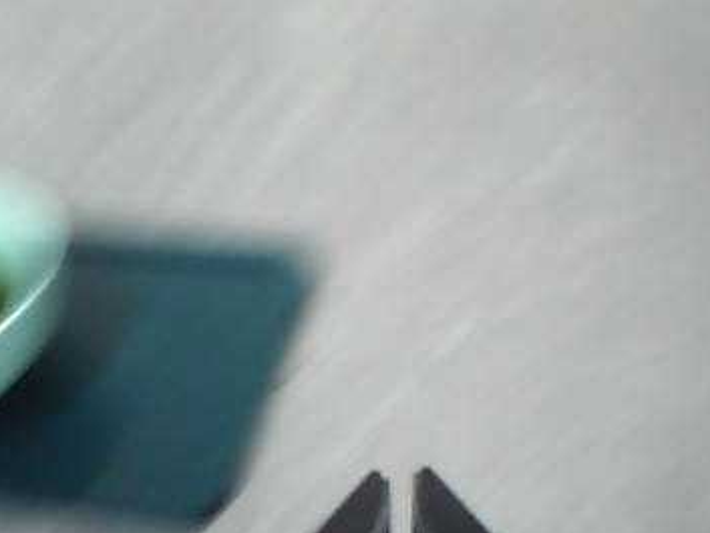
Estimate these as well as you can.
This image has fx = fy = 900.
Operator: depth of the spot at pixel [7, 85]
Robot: 0.603 m.
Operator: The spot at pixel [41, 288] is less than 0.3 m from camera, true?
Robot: Nope.
